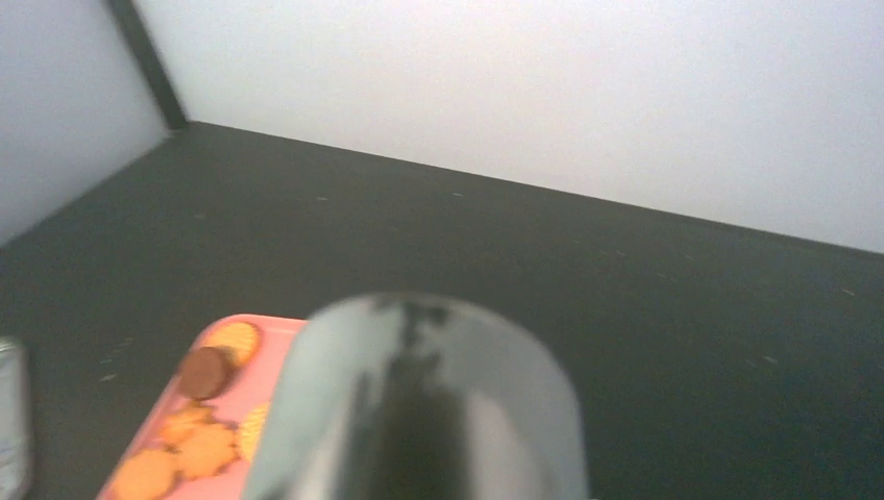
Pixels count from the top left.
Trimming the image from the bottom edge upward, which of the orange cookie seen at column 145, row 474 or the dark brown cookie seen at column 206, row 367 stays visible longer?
the dark brown cookie
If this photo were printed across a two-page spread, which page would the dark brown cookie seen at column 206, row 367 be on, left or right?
left
